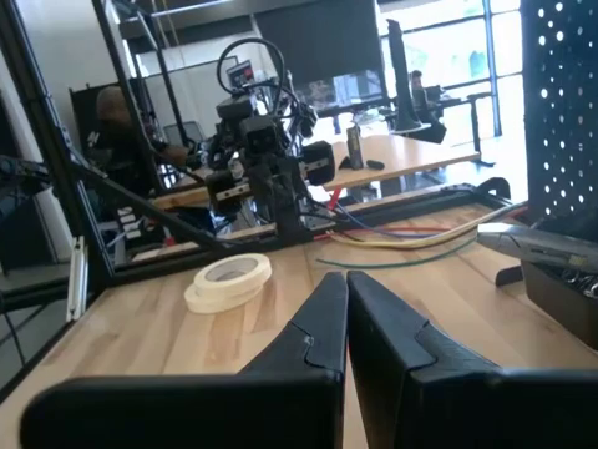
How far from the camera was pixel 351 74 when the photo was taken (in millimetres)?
4112

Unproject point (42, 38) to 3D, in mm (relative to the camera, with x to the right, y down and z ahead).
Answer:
(-2813, -2052, 4581)

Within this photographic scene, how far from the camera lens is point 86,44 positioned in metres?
4.608

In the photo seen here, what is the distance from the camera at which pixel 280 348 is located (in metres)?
0.067

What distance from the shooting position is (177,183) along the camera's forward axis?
2.271m

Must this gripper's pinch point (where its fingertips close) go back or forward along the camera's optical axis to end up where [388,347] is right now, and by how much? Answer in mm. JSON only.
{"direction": "back", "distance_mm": 42}

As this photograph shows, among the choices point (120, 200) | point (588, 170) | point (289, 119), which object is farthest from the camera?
point (289, 119)

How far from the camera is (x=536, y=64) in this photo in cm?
39.6

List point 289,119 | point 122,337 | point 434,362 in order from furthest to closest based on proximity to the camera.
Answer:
point 289,119, point 122,337, point 434,362

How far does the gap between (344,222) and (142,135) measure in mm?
1649

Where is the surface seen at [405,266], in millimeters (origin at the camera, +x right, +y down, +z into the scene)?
(154, 60, 581)

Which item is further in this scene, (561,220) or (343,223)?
(343,223)

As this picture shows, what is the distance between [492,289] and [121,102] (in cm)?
219.1

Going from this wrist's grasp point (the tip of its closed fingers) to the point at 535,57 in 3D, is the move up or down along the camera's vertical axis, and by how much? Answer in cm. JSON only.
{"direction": "up", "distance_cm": 18.7}

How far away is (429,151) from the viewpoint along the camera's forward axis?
6.909 ft

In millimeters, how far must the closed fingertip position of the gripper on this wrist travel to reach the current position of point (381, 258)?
527

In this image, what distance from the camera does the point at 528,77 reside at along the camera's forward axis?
1.351 feet

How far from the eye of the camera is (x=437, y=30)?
432.4 centimetres

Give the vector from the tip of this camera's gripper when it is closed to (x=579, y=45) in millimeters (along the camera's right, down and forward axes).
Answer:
(228, -173, 227)

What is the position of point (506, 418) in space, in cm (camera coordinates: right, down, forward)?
(1.8, 1.7, 3.5)

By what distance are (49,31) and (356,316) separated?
5.686m

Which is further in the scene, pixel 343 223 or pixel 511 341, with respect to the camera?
pixel 343 223

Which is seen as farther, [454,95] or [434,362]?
[454,95]

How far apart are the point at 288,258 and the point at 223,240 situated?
15.1 centimetres

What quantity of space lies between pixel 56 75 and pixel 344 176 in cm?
420.2

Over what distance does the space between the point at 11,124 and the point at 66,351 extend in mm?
4244

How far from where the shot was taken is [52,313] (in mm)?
779
